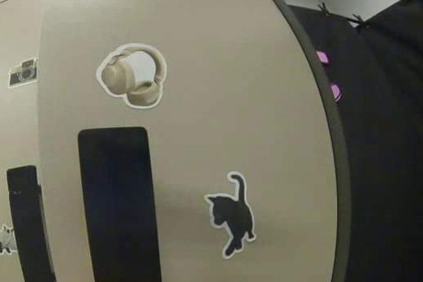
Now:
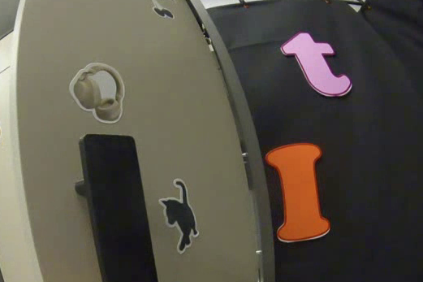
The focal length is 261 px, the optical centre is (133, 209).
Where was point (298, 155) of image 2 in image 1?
hidden
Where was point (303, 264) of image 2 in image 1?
hidden
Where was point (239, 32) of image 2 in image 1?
hidden
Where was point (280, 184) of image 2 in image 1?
hidden
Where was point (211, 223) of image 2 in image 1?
[264, 223]
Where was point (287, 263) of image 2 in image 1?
hidden
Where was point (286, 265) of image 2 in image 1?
hidden
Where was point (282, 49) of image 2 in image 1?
hidden
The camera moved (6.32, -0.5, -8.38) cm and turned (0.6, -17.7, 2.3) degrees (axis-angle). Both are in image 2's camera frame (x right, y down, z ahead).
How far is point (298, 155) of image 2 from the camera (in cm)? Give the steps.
Same point in image 1: hidden, so can't triangulate
Depth ≈ 59.6 cm
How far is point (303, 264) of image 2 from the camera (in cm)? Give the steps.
Same point in image 1: hidden, so can't triangulate
Depth ≈ 60.9 cm
